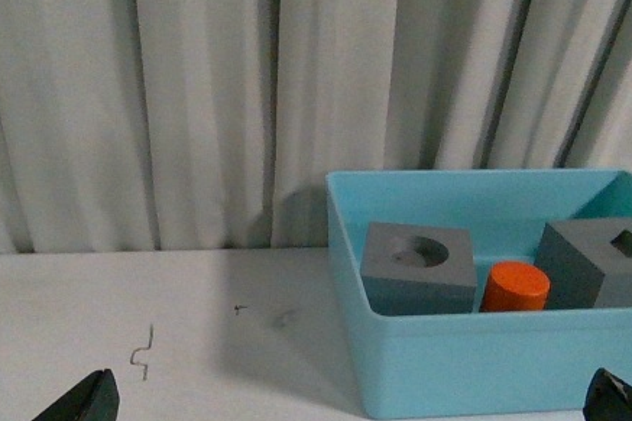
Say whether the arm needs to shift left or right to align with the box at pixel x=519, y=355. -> Right
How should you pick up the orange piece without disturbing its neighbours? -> Grip its sides gently from above.
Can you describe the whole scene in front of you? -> I see a light blue open bin on the right side of a white surface, holding two dark grey blocks with recesses in them and an orange cylinder-like piece. The left side of the surface is empty apart from a few dark marks, and pale grey curtains hang behind. The tips of my dark gripper show at the lower edges of the view.
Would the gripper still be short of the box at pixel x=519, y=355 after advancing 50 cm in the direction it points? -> No
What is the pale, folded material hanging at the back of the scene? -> A curtain.
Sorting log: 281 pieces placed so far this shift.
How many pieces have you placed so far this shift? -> 281 pieces.
